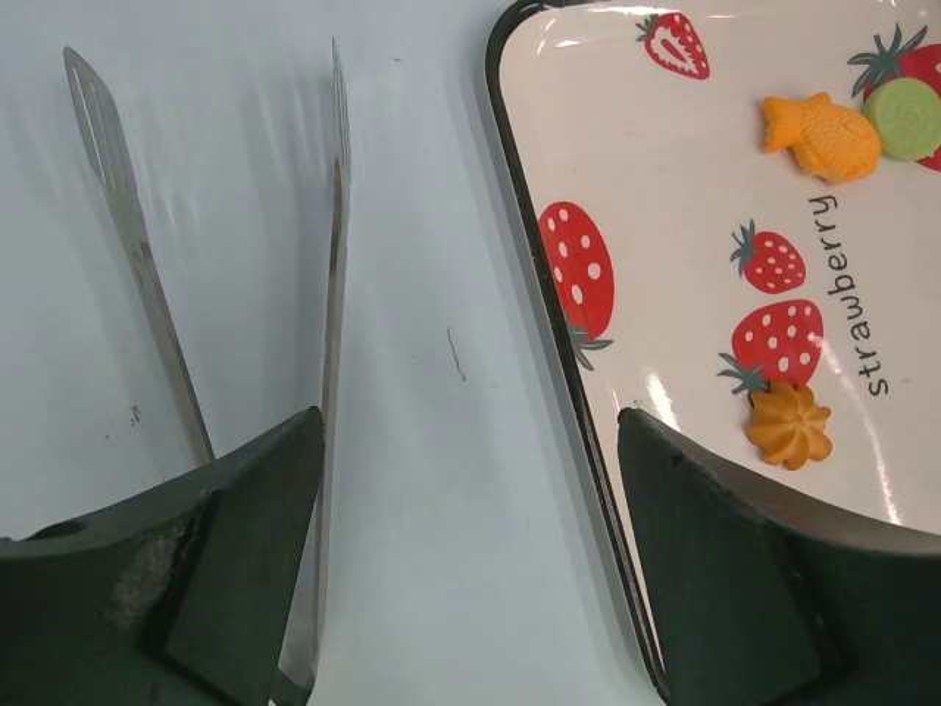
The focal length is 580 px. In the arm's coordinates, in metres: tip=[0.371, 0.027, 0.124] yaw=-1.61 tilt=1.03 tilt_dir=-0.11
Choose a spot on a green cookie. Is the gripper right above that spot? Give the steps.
Green cookie: pixel (903, 109)
Where the gripper would land: (440, 432)
Gap right in the image ≈ 0.244 m
Gap up in the image ≈ 0.169 m
Image right, in the arm's axes = (cos(yaw), sin(yaw)) = (cos(-1.61), sin(-1.61)) = (-0.039, -0.999)
Image up, in the arm's axes = (-sin(yaw), cos(yaw)) = (0.999, -0.039)
Move = gap right · image right + gap up · image up = 0.244 · (-0.039, -0.999) + 0.169 · (0.999, -0.039) = (0.159, -0.250) m
Goal = tip + move = (0.371, 0.027) + (0.159, -0.250) = (0.530, -0.223) m
Length of the move = √(0.159² + (-0.250)²) = 0.296 m
Lined up (within 0.02 m)? 0.296 ≥ 0.02, so no
